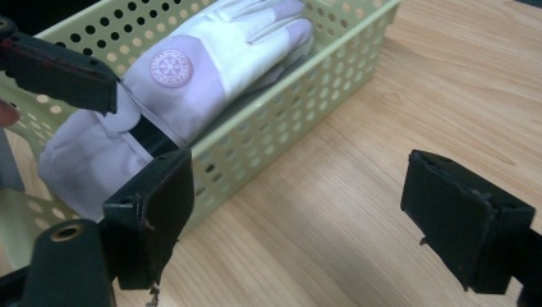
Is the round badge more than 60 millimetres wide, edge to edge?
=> No.
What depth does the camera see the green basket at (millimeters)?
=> 273 millimetres.
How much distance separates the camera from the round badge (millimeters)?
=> 205 millimetres.
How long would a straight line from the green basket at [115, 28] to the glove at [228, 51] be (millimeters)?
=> 145 millimetres.
